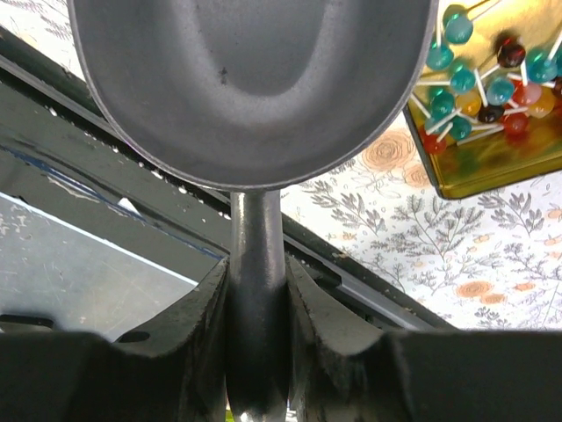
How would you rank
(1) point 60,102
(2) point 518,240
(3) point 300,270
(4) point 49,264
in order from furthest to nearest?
(4) point 49,264 → (2) point 518,240 → (1) point 60,102 → (3) point 300,270

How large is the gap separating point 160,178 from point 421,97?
8.24 inches

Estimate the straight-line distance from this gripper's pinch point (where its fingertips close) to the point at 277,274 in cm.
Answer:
4.1

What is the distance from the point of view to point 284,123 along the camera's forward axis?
0.115 metres

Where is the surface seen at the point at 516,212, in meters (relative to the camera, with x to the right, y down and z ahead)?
(0.210, 0.001, 0.349)

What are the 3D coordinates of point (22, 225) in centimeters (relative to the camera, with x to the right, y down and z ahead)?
(-25.9, 1.4, 36.3)

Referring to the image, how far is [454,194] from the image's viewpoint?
0.255 meters

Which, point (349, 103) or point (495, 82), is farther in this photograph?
point (495, 82)

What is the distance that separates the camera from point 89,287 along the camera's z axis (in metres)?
0.463

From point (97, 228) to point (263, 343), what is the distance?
0.317 meters

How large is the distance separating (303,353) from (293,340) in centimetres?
2.6

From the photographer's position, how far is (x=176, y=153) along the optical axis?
100 mm

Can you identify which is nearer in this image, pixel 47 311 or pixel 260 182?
pixel 260 182

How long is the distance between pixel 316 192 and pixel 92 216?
21.1 centimetres

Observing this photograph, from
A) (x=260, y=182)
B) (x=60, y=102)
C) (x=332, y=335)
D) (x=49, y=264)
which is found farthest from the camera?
(x=49, y=264)

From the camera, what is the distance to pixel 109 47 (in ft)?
0.303

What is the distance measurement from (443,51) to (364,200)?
0.145m

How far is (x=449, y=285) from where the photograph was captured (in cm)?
45.3

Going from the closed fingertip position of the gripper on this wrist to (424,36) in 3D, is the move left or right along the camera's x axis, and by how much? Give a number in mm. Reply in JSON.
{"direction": "right", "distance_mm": 40}

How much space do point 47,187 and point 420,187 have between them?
321mm

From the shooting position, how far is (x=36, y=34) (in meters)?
0.221

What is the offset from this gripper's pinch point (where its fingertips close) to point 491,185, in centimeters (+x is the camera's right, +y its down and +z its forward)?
(14.3, -3.6, 9.9)

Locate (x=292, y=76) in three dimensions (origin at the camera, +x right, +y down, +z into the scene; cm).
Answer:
(0.3, -4.1, 11.6)

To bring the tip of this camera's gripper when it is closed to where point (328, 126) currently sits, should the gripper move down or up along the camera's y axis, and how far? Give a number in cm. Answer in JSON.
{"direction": "up", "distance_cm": 4.3}

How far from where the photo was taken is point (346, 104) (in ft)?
0.342

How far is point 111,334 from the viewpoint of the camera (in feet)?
1.906

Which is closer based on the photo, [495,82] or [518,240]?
[495,82]
